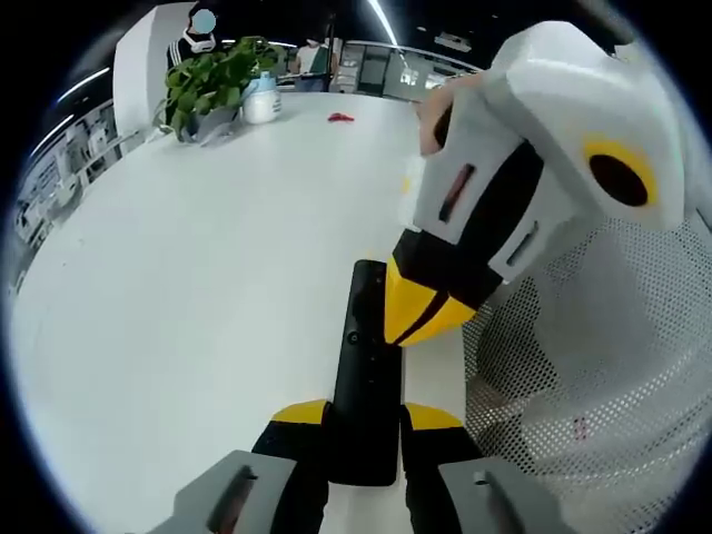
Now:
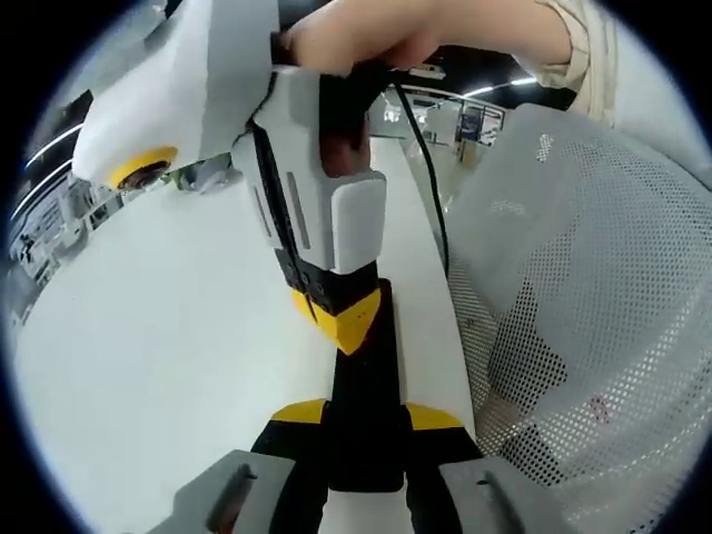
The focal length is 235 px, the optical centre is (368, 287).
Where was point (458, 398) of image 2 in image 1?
[453, 395]
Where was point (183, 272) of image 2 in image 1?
[179, 235]
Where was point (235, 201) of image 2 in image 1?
[238, 156]
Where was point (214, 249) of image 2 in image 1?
[213, 211]
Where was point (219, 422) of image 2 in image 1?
[220, 408]
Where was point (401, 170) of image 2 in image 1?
[415, 139]
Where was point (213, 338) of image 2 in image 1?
[211, 315]
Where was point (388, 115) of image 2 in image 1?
[405, 78]
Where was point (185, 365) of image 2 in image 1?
[182, 344]
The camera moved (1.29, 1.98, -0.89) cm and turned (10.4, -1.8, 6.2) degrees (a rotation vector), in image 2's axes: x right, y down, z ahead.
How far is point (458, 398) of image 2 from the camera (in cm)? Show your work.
Match in image 1: (453, 395)
Lens distortion: too large to triangulate
Depth: about 12.9 cm
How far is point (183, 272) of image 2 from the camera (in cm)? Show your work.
Match in image 1: (179, 235)
Lens distortion: too large to triangulate
Depth: about 21.0 cm
